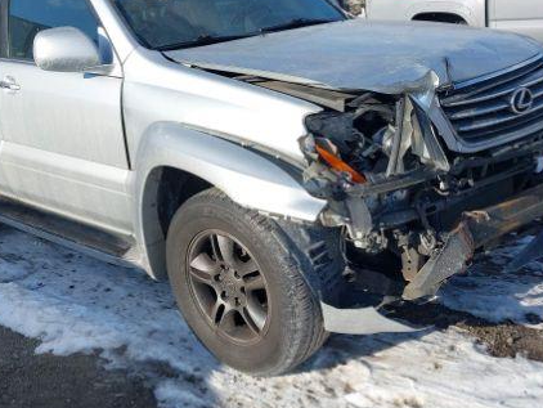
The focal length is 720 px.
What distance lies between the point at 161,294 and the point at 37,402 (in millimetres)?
1061

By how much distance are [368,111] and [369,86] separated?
157 mm

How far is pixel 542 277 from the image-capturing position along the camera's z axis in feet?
13.0

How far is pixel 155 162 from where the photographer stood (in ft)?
10.7

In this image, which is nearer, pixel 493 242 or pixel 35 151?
pixel 493 242

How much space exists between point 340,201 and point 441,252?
0.47 meters

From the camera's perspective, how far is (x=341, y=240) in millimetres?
2914

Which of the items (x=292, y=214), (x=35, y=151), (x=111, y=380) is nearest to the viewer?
(x=292, y=214)

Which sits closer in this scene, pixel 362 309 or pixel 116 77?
pixel 362 309

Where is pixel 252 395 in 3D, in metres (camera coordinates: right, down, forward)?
(-0.08, 0.82, 3.13)

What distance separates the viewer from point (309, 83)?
9.44 ft

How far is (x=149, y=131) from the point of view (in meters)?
3.31

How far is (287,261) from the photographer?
9.32ft

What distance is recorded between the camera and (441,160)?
282 centimetres

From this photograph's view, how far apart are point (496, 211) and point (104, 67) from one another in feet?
6.41

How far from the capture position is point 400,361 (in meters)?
3.29

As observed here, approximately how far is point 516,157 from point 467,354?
2.97 ft

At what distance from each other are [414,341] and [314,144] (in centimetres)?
124

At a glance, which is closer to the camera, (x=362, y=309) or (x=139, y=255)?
(x=362, y=309)

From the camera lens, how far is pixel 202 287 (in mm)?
3305

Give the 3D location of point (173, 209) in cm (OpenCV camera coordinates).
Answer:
(-49, 3, 354)

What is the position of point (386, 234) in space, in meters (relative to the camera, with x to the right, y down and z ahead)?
(0.46, 0.12, 2.90)

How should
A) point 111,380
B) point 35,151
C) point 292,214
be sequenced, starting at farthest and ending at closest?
point 35,151
point 111,380
point 292,214
